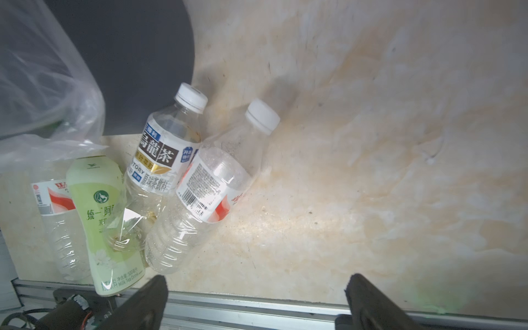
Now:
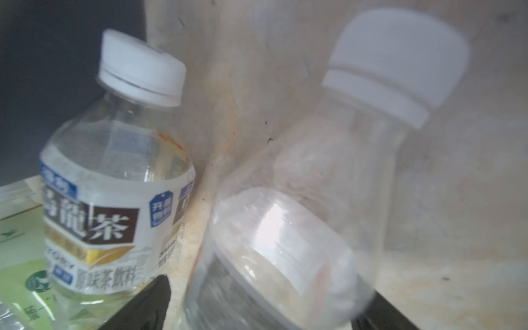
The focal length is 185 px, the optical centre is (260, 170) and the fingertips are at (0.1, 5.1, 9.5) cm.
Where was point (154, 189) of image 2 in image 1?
[187, 144]
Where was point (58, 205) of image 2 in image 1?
[148, 142]
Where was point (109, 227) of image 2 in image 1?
[165, 155]
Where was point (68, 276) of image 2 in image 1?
[139, 177]
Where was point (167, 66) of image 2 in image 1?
[201, 98]
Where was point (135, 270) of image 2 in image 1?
[167, 184]
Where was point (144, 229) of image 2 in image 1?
[177, 161]
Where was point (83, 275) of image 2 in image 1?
[146, 177]
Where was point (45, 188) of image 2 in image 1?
[145, 135]
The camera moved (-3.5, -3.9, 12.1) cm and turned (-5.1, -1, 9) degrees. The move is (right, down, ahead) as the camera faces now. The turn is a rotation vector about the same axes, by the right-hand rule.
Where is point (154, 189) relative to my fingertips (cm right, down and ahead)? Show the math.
Match in image 1: (187, 144)
Lens distortion: small, but non-square pixels can throw off triangulation
Estimated depth: about 8.6 cm
Right of the camera = (x - centre x) * depth / focal length = (154 - 260) * 8.6 / 185 = -4.9 cm
Down from the camera = (y - centre y) * depth / focal length = (189 - 170) * 8.6 / 185 = 0.9 cm
Offset = (right, down, depth) - fingertips = (-4.9, 0.9, 8.6) - (0.1, 5.1, 9.5) = (-5.0, -4.2, -0.9) cm
Between the fingers? no
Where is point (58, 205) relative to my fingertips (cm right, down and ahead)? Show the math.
Match in image 1: (148, 142)
Lens distortion: small
With the camera's turn undone = (148, 142) rotated by (5.1, 1, -9) degrees = (147, 143)
Shift in x = 147 - 58 = 89 px
Pixels from centre = 147 - 260 = -113 px
Depth = (focal length * move right - pixels from centre * move ahead) / shift = (185 * (-3.5) - (-113) * 12.1) / 89 = (-647.5 - (-1367.3)) / 89 = 719.8 / 89 = 8.1 cm
Right of the camera = (x - centre x) * depth / focal length = (58 - 260) * 8.1 / 185 = -8.8 cm
Down from the camera = (y - centre y) * depth / focal length = (205 - 170) * 8.1 / 185 = 1.5 cm
Offset = (right, down, depth) - fingertips = (-8.8, 1.5, 8.1) - (0.1, 5.1, 9.5) = (-8.9, -3.6, -1.4) cm
Between the fingers? no
